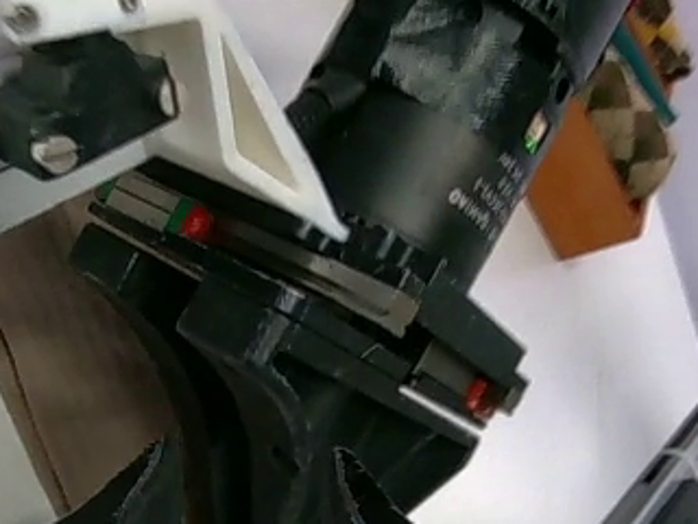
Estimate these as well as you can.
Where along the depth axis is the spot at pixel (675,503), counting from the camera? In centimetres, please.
53.0 centimetres

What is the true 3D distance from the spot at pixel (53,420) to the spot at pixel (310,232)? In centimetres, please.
9.9 centimetres

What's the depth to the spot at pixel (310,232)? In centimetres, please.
15.1 centimetres

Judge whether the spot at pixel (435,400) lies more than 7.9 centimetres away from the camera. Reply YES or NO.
YES

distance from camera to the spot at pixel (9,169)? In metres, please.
0.117 metres

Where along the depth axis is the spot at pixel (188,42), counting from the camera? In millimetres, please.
126 millimetres

